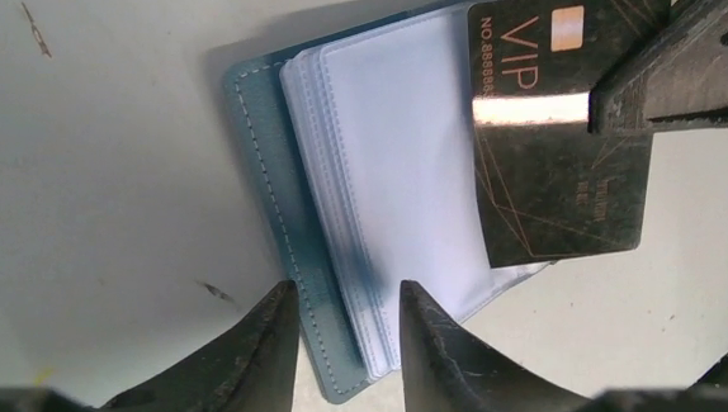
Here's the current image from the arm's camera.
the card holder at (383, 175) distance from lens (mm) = 153
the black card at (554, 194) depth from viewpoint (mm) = 174
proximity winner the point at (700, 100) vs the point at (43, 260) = point at (43, 260)
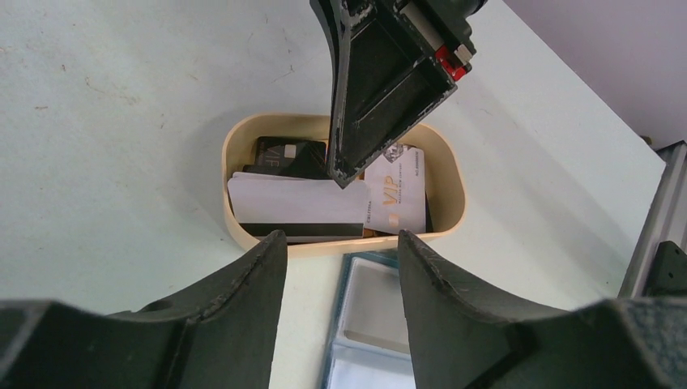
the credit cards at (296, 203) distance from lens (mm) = 237
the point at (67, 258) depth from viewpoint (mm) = 215
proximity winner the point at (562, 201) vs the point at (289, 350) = point at (289, 350)
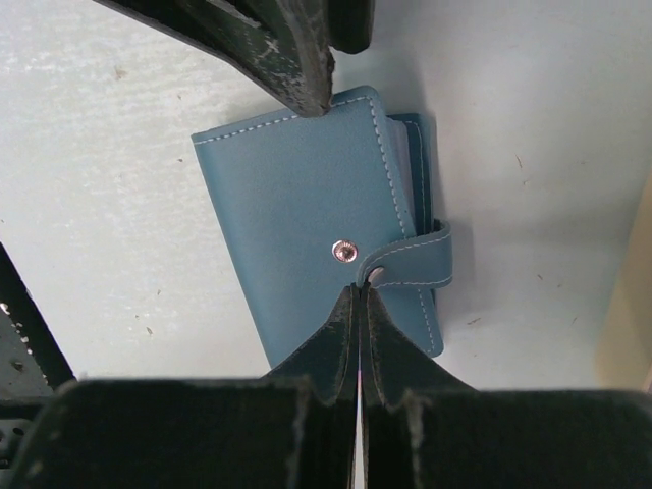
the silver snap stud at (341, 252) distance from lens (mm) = 158
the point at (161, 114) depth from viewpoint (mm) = 170
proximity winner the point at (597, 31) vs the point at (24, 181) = point at (597, 31)
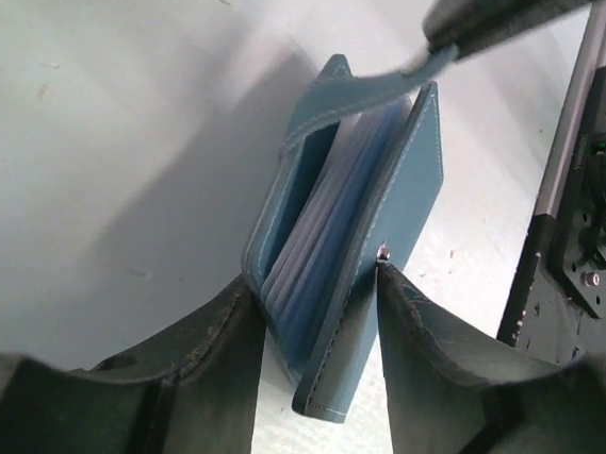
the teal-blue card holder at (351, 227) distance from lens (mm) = 127
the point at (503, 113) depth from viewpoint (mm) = 268
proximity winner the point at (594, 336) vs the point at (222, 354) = point at (222, 354)
